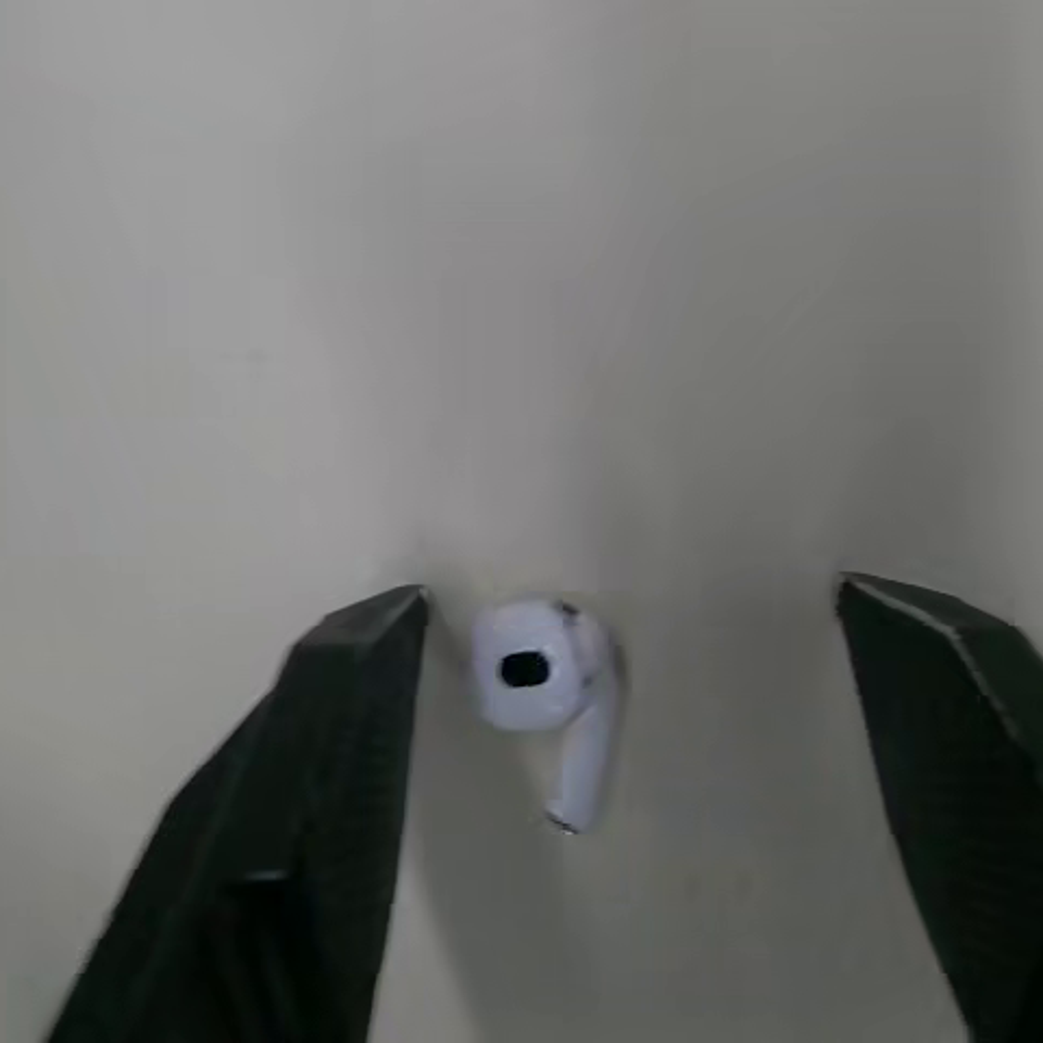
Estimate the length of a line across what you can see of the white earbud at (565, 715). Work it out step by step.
Actual size: about 1.7 cm
Endpoints: (483, 715), (618, 715)
Apparent size = 618 - 483 = 135 px
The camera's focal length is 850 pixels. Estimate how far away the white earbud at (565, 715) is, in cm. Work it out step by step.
Distance from the camera = focal length * actual size / apparent size = 850 * 1.7 / 135 = 10.7 cm
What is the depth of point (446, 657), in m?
0.11
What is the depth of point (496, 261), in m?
0.10
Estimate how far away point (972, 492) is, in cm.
10.4
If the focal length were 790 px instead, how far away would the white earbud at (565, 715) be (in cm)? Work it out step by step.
Distance from the camera = focal length * actual size / apparent size = 790 * 1.7 / 135 = 9.9 cm
